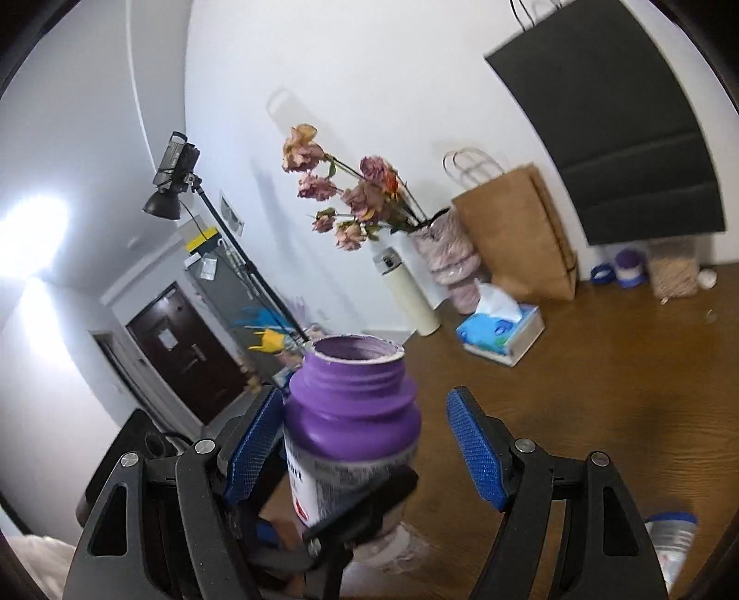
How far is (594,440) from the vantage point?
0.719 feet

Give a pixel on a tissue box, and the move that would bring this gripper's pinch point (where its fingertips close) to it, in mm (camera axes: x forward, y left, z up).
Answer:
[503,327], offset (301, -226, 15)

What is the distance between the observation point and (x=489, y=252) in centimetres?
56.3

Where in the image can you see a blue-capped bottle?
(669, 531)

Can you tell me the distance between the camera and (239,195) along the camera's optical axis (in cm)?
155.5

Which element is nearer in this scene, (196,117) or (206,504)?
(206,504)

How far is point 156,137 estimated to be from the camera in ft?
4.378

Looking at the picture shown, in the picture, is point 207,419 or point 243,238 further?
point 207,419

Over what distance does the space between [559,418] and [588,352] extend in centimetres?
12.3

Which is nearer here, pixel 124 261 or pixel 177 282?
pixel 124 261

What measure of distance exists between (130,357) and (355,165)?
13.665 feet

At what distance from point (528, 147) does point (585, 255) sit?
0.242 meters

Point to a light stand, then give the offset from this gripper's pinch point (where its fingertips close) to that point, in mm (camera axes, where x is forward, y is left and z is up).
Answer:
[175,179], offset (663, 704, 533)

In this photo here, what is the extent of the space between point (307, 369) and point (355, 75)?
72.2 cm

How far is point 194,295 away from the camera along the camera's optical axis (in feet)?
12.429

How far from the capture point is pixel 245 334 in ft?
8.727

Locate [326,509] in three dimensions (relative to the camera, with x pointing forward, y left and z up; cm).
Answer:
(10.5, 1.8, -8.8)

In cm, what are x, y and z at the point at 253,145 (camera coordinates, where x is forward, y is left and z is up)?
(105.3, 50.7, 76.3)

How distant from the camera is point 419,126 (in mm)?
522

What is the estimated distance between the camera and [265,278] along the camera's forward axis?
2363 mm
